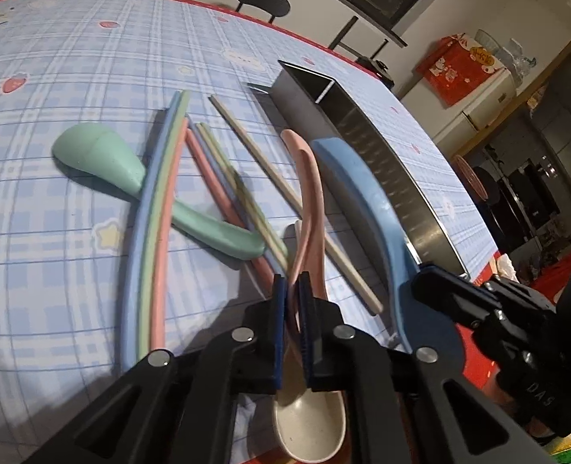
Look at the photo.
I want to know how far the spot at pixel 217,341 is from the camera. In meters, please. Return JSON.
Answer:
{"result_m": 0.076}
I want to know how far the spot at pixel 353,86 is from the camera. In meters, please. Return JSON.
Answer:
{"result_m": 0.480}
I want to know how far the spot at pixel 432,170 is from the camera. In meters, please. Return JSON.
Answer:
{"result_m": 0.465}
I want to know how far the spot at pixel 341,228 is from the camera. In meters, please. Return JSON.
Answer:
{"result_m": 0.212}
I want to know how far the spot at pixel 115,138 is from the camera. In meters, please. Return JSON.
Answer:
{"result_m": 0.119}
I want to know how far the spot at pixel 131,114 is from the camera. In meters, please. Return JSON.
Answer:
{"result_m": 0.156}
